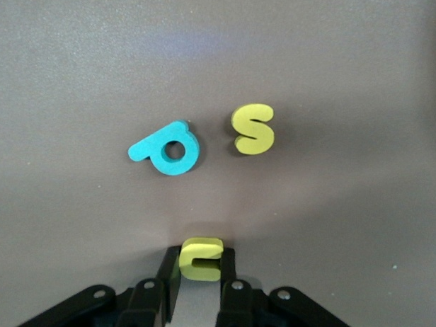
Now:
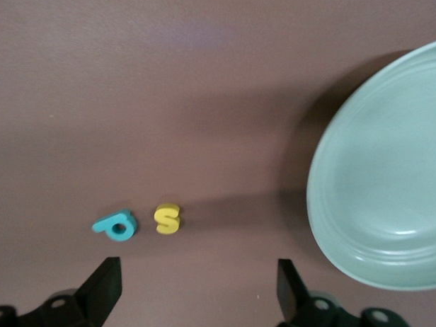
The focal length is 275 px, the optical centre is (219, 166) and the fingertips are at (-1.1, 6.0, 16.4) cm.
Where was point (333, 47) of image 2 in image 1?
out of view
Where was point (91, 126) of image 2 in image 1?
out of view
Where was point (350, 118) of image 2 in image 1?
out of view
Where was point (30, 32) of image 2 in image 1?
out of view
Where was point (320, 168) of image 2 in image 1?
out of view
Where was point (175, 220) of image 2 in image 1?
[268, 126]
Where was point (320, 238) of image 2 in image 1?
out of view
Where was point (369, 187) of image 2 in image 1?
out of view
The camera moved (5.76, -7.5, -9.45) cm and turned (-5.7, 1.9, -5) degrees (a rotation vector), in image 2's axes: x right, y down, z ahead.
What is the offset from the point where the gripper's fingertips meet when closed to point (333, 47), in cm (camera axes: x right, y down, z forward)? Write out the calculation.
Match in image 1: out of view, so can't triangulate
Depth ≈ 18.7 cm
Right of the camera = (x - centre x) · depth / focal length = (333 - 219) · 18.7 / 275 = 7.8 cm
Down from the camera = (y - centre y) · depth / focal length = (47 - 166) · 18.7 / 275 = -8.1 cm
From the fingertips = (right, down, depth) - fingertips = (7.8, -8.1, 18.7) - (-1.1, 6.0, 16.4) = (8.9, -14.1, 2.3) cm
Between the fingers? no
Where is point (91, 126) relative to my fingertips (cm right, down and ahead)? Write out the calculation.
Match in image 1: out of view, so can't triangulate
Depth ≈ 20.4 cm
Right of the camera = (x - centre x) · depth / focal length = (91 - 219) · 20.4 / 275 = -9.5 cm
Down from the camera = (y - centre y) · depth / focal length = (126 - 166) · 20.4 / 275 = -3.0 cm
From the fingertips = (right, down, depth) - fingertips = (-9.5, -3.0, 20.4) - (-1.1, 6.0, 16.4) = (-8.4, -9.0, 4.0) cm
Between the fingers? no
